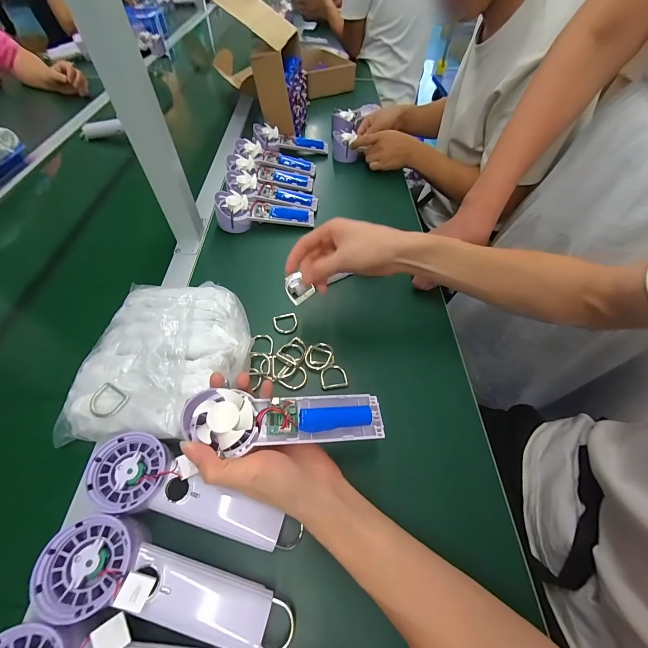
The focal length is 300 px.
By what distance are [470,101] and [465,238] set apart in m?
0.34

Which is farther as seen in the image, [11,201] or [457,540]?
[11,201]

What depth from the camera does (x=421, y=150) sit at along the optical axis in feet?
2.08

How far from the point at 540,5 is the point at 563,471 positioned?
678 mm

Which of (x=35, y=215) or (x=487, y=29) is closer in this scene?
(x=487, y=29)

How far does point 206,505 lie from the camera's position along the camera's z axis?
0.27 m

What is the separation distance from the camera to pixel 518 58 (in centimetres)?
52.2

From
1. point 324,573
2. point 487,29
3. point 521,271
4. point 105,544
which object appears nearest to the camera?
point 105,544

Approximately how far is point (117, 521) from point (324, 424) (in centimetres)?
18.5

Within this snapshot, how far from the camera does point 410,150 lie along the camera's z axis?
638 mm

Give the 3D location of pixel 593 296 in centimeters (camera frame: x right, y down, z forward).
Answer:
(29.6, -3.0, 33.7)

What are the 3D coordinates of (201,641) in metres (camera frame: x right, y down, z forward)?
(-0.092, 0.238, 0.226)

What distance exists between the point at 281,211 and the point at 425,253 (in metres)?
0.30

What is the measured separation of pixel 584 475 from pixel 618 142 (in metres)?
0.43

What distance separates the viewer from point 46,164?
0.73m

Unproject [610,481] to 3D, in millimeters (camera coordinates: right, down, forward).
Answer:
(294, 162, 318)

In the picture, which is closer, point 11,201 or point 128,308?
point 128,308

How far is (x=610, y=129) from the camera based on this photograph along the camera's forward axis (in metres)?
0.41

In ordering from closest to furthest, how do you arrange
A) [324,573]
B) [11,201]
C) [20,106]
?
1. [324,573]
2. [11,201]
3. [20,106]

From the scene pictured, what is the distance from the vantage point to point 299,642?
0.25m

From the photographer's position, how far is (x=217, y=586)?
0.787ft

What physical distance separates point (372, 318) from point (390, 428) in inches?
6.32

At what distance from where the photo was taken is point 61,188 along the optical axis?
2.501 ft
